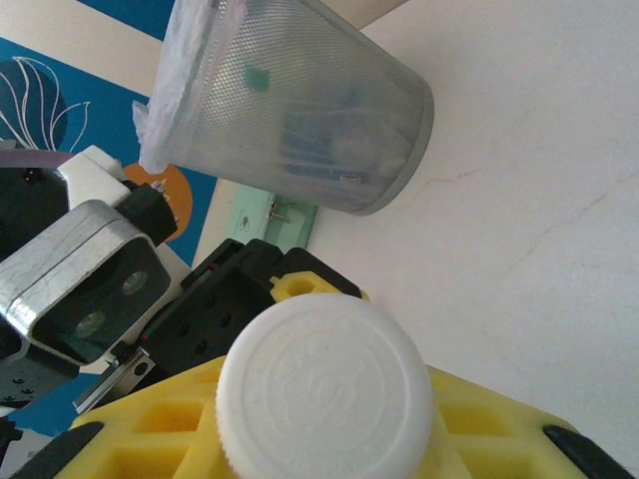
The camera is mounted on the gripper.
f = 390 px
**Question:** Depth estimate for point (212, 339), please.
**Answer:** 175 mm

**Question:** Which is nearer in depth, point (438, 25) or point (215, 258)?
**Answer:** point (215, 258)

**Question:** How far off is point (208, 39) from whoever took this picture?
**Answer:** 347 mm

